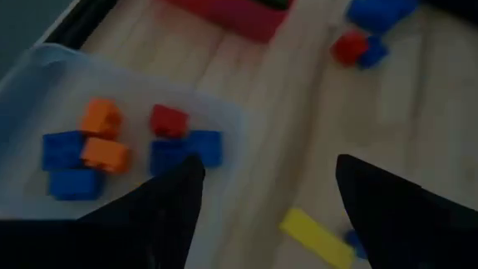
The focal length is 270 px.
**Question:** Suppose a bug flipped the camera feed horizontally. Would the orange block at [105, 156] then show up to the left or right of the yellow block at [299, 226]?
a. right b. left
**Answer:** a

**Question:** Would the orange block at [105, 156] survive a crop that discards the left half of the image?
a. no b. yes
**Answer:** a

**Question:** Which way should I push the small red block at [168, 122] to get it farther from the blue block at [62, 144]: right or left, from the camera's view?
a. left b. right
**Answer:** b

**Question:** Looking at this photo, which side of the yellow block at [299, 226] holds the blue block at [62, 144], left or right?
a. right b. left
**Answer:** b

